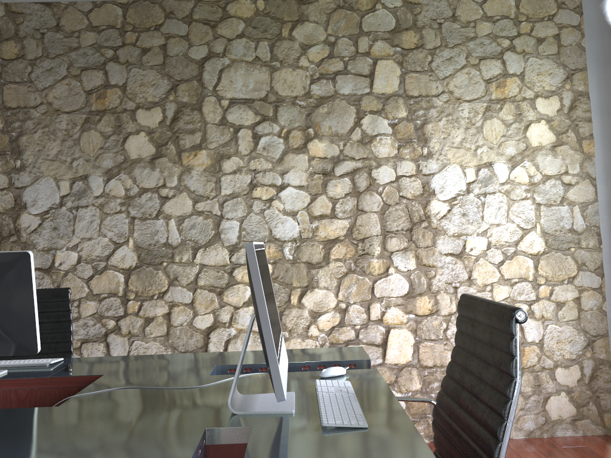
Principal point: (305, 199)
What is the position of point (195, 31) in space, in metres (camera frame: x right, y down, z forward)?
(-0.69, -1.06, 3.33)

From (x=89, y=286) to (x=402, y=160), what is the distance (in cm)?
206

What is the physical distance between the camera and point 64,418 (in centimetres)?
151

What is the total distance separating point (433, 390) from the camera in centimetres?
318

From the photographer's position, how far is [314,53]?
3.34 m

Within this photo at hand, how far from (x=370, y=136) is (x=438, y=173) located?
0.48 m

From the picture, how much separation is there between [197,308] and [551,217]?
7.38ft

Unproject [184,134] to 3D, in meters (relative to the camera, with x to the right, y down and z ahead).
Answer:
(-0.75, -0.40, 3.27)

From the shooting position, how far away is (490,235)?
327 centimetres

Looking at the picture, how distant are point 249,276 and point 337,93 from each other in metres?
2.13

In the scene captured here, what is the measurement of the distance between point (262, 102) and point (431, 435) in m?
2.26

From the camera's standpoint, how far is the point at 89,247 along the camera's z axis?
3.21 m

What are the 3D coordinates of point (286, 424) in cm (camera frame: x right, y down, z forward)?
(-5, 59, 139)

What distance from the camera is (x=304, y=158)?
327 cm

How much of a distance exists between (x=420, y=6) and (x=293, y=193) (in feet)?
4.75

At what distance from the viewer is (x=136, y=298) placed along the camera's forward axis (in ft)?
10.5

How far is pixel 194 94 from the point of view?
3.30 m

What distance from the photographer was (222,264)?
3.22 metres
